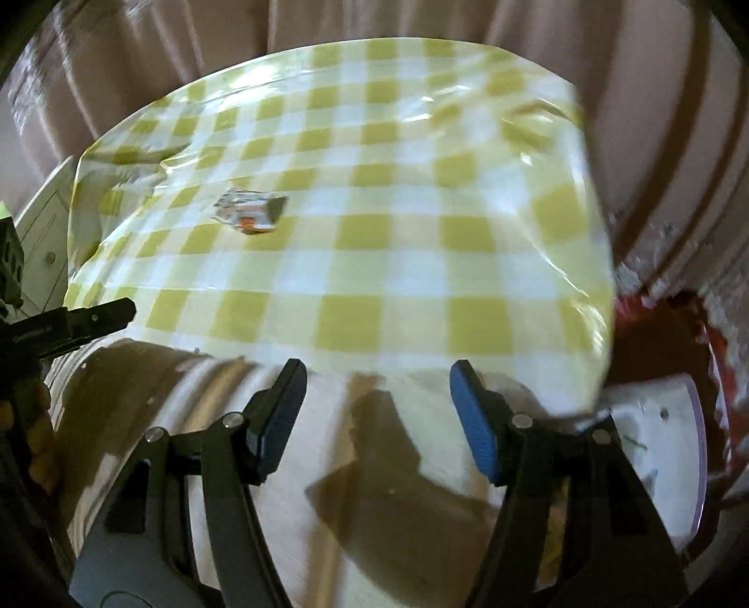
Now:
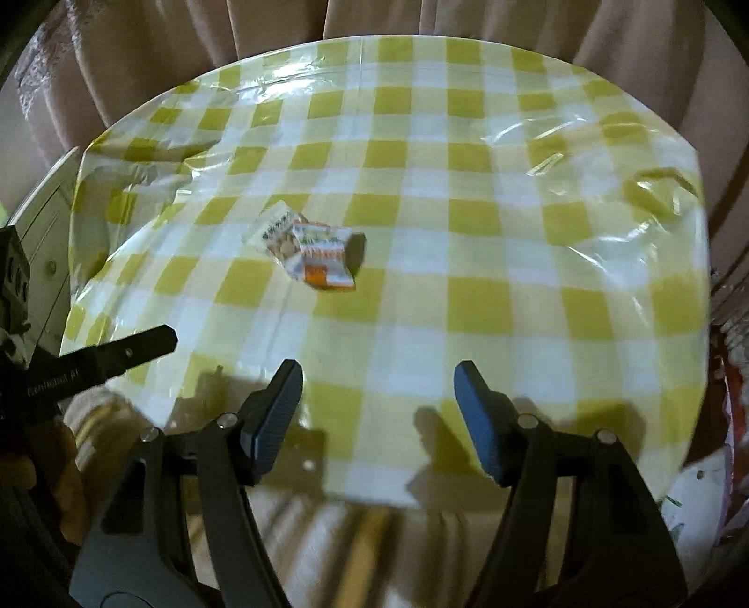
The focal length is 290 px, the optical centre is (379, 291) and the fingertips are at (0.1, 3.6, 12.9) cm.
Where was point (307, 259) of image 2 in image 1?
[240, 213]
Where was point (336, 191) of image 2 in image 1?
[274, 170]
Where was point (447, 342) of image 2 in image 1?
[337, 258]
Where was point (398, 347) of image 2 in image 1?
[299, 263]
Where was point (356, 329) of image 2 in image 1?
[271, 255]
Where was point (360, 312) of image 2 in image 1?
[274, 244]
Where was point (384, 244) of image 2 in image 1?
[302, 201]
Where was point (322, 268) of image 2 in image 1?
[250, 218]
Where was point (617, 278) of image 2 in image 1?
[500, 203]
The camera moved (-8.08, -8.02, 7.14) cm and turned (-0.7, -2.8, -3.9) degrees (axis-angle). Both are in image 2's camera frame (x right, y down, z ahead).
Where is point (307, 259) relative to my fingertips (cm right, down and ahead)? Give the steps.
Same point in image 1: (240, 213)
Lens distortion: too large to triangulate
Estimated depth ≈ 24.4 cm
Right of the camera ≈ -6.2 cm
Down from the camera ≈ -2.8 cm
From the fingertips = (right, down, depth) - fingertips = (-6.2, -2.8, 24.4) - (0.1, 3.6, 12.9) = (-6.3, -6.4, 11.5) cm
Between the fingers? no
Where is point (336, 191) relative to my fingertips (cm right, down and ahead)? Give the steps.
Same point in image 1: (274, 170)
Lens distortion: too large to triangulate
Estimated depth ≈ 33.6 cm
Right of the camera ≈ -5.2 cm
Down from the camera ≈ -12.2 cm
From the fingertips = (right, down, depth) - fingertips = (-5.2, -12.2, 33.6) - (0.1, 3.6, 12.9) = (-5.3, -15.8, 20.7) cm
Between the fingers? no
